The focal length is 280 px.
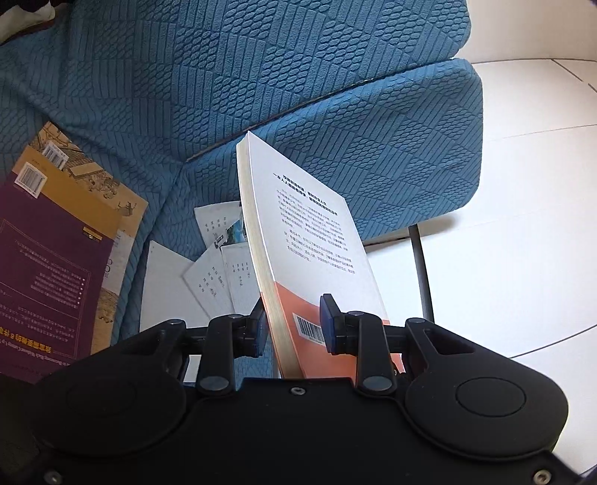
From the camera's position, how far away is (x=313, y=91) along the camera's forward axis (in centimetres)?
35.3

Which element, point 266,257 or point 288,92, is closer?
point 266,257

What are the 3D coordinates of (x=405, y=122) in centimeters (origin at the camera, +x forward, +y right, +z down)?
(38.7, 17.1, -17.4)

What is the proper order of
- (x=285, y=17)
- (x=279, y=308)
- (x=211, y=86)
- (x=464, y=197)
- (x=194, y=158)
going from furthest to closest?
(x=464, y=197), (x=194, y=158), (x=211, y=86), (x=285, y=17), (x=279, y=308)

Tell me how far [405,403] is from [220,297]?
1.472ft

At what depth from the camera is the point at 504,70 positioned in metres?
0.917

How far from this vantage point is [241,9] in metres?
0.264

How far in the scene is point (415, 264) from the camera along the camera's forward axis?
0.648 metres

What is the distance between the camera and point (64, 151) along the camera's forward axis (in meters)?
0.238

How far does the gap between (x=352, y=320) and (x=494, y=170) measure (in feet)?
2.810

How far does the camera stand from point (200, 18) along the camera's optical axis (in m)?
0.266

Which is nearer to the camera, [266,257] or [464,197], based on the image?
[266,257]

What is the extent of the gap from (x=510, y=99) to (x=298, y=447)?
1.336m

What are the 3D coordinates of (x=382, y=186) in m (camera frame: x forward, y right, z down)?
(0.491, 0.159, -0.089)

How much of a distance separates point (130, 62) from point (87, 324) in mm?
348

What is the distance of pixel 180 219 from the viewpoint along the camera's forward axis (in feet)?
1.395

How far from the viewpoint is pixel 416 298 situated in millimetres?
603
